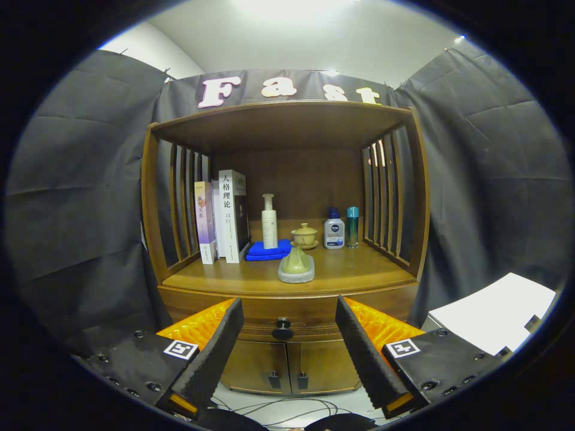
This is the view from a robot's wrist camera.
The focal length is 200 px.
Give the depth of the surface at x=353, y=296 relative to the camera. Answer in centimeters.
30.5 centimeters
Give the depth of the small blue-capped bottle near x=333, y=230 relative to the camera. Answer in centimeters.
57.1 centimeters
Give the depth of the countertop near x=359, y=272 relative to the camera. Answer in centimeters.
38.3 centimeters
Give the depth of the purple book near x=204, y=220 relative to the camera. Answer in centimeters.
46.5 centimeters
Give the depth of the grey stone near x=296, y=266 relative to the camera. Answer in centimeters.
36.6 centimeters
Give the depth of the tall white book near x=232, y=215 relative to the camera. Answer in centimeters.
48.1 centimeters
